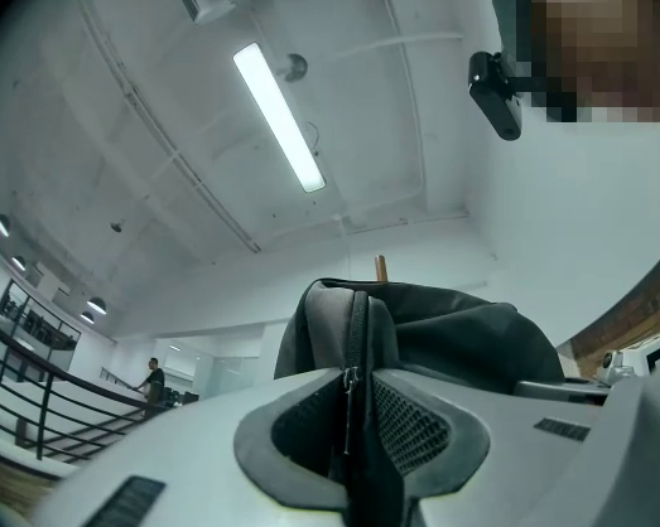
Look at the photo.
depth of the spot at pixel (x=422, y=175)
167 cm

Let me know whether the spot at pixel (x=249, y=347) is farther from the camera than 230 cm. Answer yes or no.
Yes

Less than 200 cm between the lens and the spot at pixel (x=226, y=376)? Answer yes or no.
No

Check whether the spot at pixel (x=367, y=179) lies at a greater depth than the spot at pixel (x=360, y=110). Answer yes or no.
Yes

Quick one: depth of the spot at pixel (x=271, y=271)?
247 cm

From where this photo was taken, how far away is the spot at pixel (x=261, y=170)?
203 cm

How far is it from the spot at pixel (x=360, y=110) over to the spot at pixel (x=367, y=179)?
68 cm

